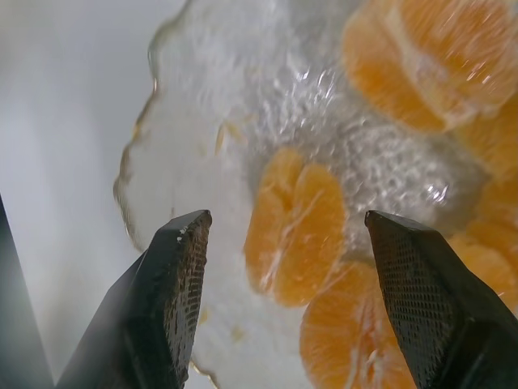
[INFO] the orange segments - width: 0.04 m
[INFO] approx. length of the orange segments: 0.06 m
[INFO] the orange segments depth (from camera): 0.13 m
